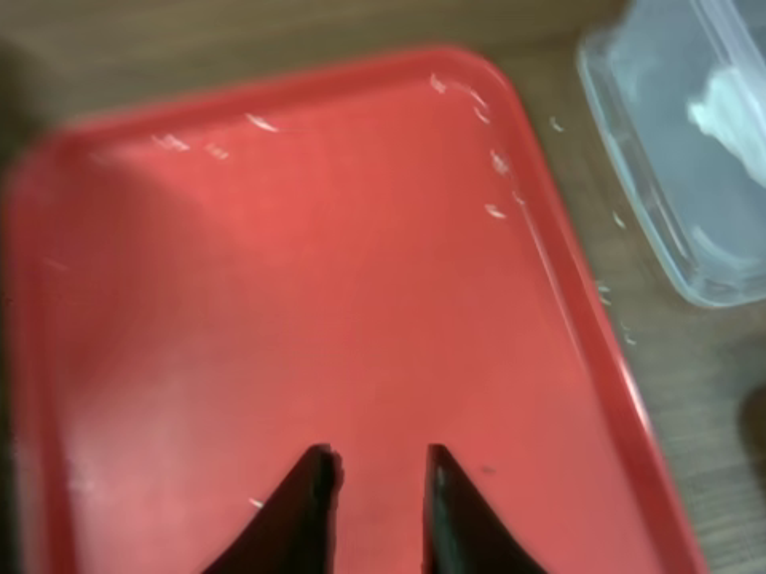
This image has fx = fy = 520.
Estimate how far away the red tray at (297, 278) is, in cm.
27.7
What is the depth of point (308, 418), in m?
0.270
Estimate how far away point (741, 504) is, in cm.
26.2
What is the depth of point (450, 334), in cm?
28.3
